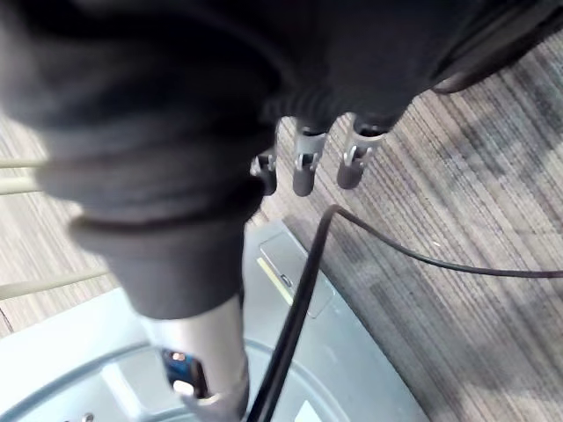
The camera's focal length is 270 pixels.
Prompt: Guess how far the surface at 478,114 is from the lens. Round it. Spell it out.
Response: thirty-three centimetres

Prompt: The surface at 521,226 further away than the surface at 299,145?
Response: yes

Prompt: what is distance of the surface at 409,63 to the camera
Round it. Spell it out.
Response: six centimetres

